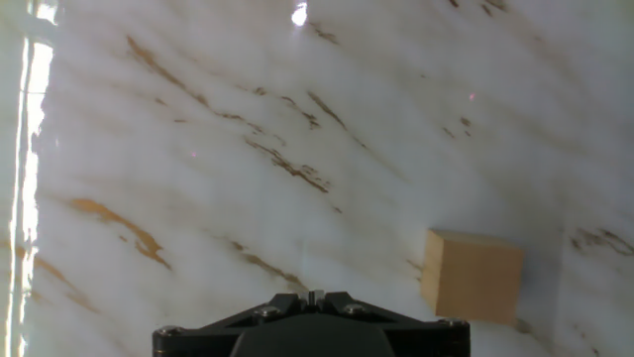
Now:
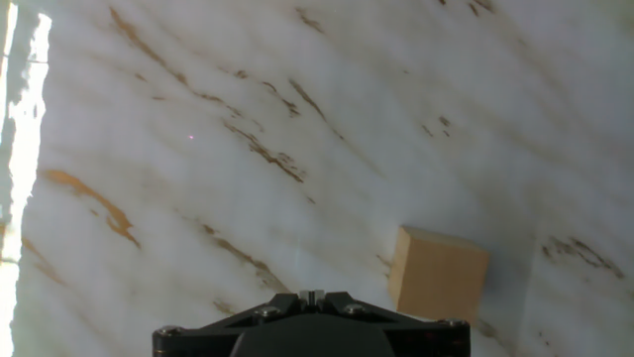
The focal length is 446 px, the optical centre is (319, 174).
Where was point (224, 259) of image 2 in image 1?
[255, 275]
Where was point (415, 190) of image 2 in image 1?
[440, 193]
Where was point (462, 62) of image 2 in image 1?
[476, 63]
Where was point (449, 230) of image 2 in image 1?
[477, 230]
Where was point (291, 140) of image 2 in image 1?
[313, 151]
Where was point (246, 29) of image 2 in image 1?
[261, 46]
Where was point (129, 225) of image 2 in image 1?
[158, 248]
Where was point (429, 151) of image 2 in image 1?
[451, 152]
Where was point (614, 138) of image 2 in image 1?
out of view
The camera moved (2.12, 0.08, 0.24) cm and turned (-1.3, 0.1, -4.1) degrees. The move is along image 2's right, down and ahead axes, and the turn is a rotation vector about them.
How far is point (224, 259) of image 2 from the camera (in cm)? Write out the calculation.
In image 1: (255, 275)
Lens distortion: small
With the camera's turn undone = (255, 275) rotated by (1.3, -0.1, 4.1) degrees = (248, 260)
Disparity in x = 248 - 224 = 24 px
Pixels from centre = 248 - 319 = -71 px
Depth = (focal length × move right - pixels from centre × move ahead) / disparity = (446 × 2.12 - (-71) × 0.24) / 24 = (945.52 - (-17.04)) / 24 = 962.56 / 24 = 40.1 cm
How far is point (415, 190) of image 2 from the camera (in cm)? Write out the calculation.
In image 1: (440, 193)
Lens distortion: small
With the camera's turn undone = (440, 193) rotated by (1.3, -0.1, 4.1) degrees = (438, 191)
Disparity in x = 438 - 415 = 23 px
Pixels from centre = 438 - 319 = 119 px
Depth = (focal length × move right - pixels from centre × move ahead) / disparity = (446 × 2.12 - 119 × 0.24) / 23 = (945.52 - 28.56) / 23 = 916.96 / 23 = 39.9 cm
